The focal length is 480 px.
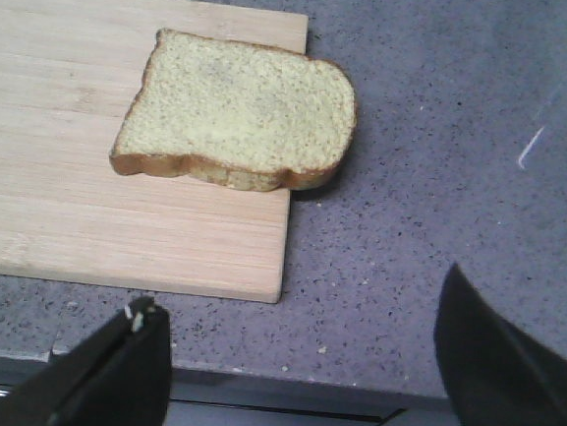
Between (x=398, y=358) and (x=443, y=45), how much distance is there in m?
0.268

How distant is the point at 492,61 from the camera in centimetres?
39.5

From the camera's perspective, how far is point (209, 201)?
0.950 ft

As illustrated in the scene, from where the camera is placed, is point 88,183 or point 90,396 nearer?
point 90,396

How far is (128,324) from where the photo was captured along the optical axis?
0.321 feet

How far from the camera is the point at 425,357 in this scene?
26.6 cm

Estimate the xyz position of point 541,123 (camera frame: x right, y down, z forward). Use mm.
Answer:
(194, -67, 362)

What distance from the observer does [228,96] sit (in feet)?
1.015

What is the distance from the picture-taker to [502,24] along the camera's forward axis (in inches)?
16.59

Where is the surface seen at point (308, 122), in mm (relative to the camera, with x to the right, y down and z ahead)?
(15, -57, 302)

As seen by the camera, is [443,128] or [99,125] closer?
[99,125]

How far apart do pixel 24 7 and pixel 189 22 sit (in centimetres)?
12.3

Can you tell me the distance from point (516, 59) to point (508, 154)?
0.107 meters

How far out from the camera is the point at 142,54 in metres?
0.349

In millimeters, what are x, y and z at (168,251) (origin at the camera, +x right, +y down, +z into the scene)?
(-64, 21, 271)

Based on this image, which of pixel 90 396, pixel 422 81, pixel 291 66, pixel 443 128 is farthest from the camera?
pixel 422 81

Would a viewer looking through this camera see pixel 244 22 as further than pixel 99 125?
Yes

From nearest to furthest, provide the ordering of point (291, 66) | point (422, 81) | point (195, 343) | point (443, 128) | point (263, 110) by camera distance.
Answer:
point (195, 343)
point (263, 110)
point (291, 66)
point (443, 128)
point (422, 81)

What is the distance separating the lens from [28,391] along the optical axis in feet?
0.252

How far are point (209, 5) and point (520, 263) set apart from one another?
0.294 m

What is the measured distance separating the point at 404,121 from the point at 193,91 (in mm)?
154

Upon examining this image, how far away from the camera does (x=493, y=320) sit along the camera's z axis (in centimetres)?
9.4

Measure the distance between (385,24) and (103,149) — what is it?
0.258 metres
